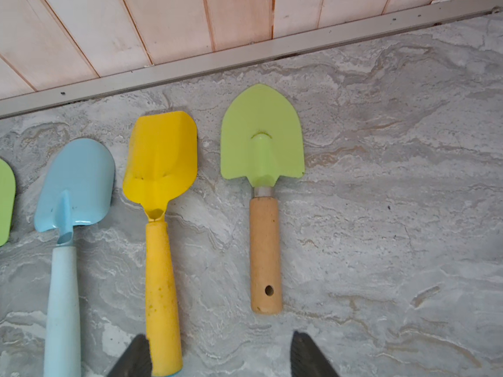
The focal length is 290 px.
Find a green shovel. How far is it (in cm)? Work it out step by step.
Location: (262, 153)
Edges: (260, 84), (266, 314)
Span in the image = sqrt((266 - 260)**2 + (314 - 84)**2) = 230 px
True span ~ 18.7 cm
Distance = focal length * true span / span in the image = 290 * 18.7 / 230 = 23.6 cm
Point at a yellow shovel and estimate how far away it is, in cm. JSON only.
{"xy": [160, 173], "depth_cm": 23.7}
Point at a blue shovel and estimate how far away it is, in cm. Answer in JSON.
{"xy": [76, 193], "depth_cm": 25.1}
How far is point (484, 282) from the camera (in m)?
0.21
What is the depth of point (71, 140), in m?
0.29
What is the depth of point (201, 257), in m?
0.24
